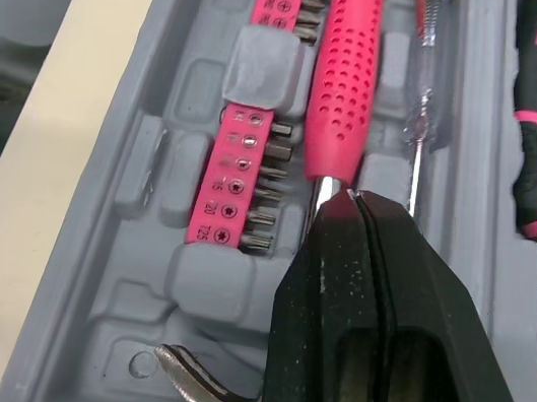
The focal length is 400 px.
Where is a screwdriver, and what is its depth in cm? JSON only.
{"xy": [427, 105], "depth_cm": 14.2}
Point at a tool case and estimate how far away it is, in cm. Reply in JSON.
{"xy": [125, 289], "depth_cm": 11.7}
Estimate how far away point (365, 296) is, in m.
0.059
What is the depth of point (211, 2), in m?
0.152
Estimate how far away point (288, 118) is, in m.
0.134
